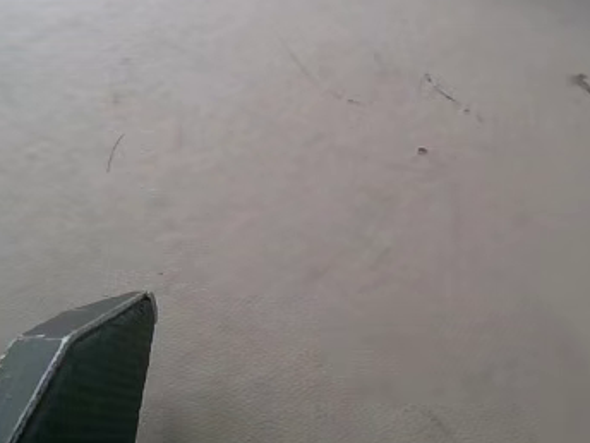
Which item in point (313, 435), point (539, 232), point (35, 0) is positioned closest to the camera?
point (313, 435)

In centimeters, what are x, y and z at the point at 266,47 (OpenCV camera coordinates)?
(-0.7, -4.3, 17.1)

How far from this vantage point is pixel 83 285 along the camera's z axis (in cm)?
11.6

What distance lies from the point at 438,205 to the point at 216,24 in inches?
3.04

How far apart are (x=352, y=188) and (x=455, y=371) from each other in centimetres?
4.5

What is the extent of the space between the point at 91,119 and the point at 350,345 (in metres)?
0.074

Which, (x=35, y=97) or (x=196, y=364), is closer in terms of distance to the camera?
(x=196, y=364)

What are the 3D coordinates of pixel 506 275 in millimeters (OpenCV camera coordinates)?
(40, 10, 126)

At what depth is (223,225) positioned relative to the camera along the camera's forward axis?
129 millimetres

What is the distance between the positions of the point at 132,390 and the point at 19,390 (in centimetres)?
2.7

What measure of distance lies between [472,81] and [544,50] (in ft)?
0.105

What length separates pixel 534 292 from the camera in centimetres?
12.3

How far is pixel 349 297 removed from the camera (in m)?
0.120

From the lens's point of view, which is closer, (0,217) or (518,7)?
(0,217)

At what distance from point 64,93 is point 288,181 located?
5.4 cm

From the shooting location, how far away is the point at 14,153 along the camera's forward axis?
0.446ft

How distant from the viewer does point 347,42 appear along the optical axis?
17.6 cm

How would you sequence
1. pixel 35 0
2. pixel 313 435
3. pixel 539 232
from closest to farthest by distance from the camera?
1. pixel 313 435
2. pixel 539 232
3. pixel 35 0

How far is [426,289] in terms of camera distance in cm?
12.3

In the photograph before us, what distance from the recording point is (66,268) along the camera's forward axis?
118mm

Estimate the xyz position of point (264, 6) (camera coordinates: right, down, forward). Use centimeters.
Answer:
(-0.8, -5.7, 18.5)

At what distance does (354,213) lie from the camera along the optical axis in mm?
134

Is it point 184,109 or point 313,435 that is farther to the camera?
point 184,109
